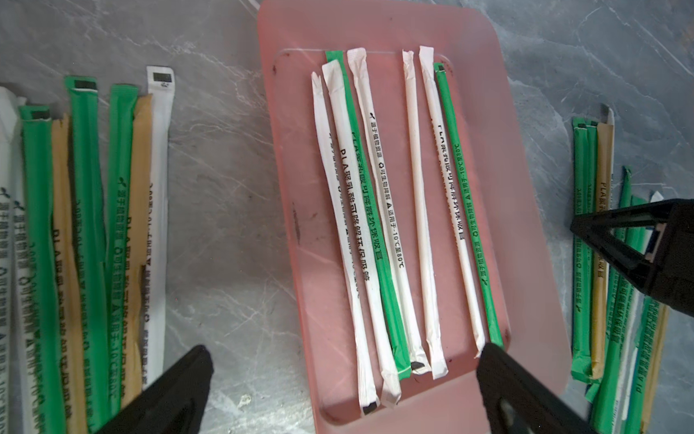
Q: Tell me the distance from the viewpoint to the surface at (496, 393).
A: That's 9.1 cm.
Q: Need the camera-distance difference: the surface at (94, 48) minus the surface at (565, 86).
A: My estimate is -13.1 cm.
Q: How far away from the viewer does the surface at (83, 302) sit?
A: Its depth is about 14.9 cm.
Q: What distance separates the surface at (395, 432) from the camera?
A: The surface at (395, 432) sits about 18.5 cm away.
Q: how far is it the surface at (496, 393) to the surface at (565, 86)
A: roughly 34.1 cm
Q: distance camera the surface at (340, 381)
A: The surface at (340, 381) sits about 18.8 cm away.
